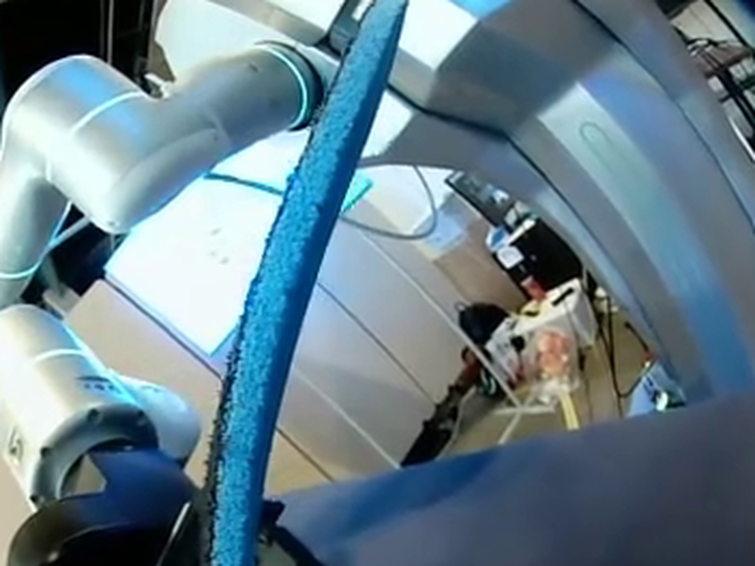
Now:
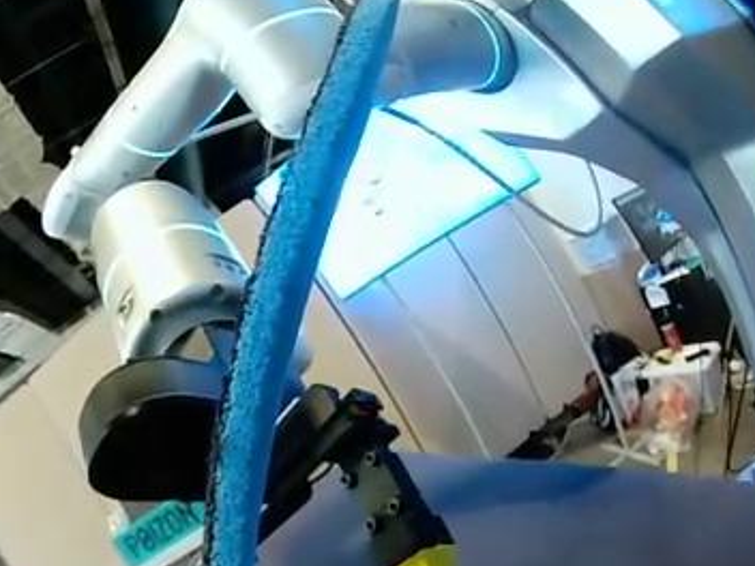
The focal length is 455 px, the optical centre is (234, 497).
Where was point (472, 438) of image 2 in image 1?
[371, 448]
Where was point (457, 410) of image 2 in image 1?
[349, 427]
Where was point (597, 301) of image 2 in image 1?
[454, 279]
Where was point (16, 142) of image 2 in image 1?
out of view
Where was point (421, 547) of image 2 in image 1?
out of view
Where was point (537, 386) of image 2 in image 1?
[418, 379]
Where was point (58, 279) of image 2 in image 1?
out of view
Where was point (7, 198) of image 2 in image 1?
out of view
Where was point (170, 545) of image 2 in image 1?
out of view
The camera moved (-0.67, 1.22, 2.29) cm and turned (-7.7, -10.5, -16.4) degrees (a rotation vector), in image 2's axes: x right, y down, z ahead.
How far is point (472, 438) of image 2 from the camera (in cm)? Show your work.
In image 1: (371, 448)
Lens distortion: too large to triangulate
Depth ≈ 205.7 cm
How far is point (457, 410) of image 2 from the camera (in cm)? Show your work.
In image 1: (349, 427)
Lens distortion: too large to triangulate
Depth ≈ 203.5 cm
